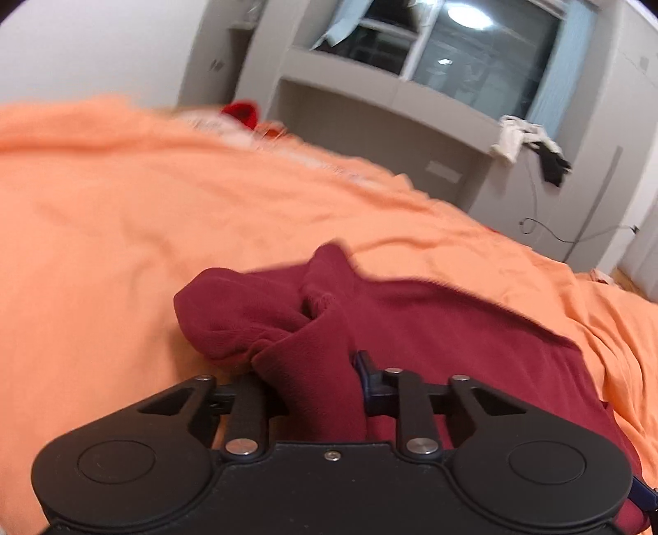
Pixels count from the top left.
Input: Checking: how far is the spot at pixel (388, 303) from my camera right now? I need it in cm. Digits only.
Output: 28.6
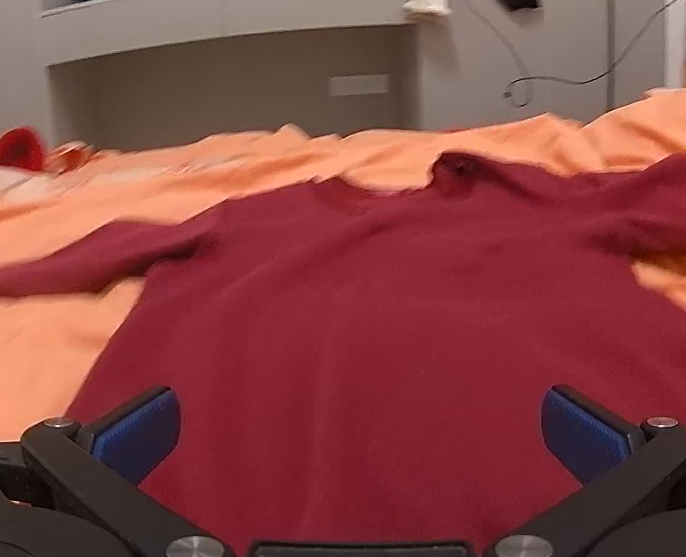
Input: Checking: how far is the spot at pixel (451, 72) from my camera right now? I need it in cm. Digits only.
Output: 189.8
